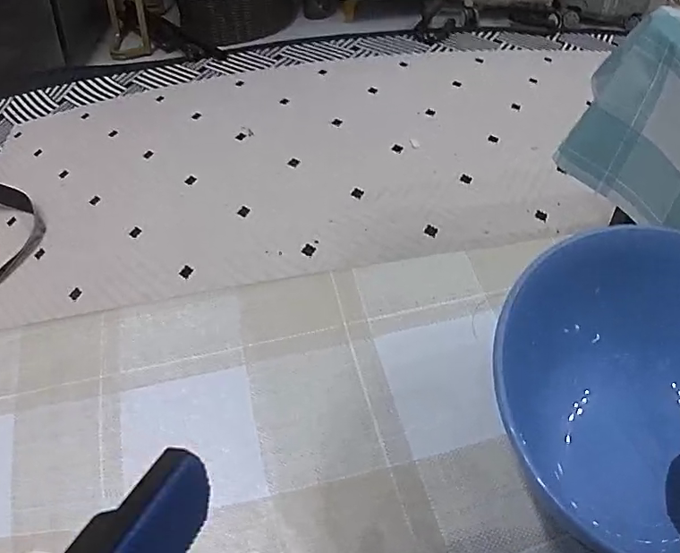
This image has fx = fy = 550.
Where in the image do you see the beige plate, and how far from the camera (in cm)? I can't see the beige plate here.
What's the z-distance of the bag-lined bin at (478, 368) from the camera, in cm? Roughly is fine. I can't answer that: there isn't a bag-lined bin in the photo.
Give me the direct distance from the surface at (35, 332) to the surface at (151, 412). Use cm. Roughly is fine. 11 centimetres
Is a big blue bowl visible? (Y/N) Y
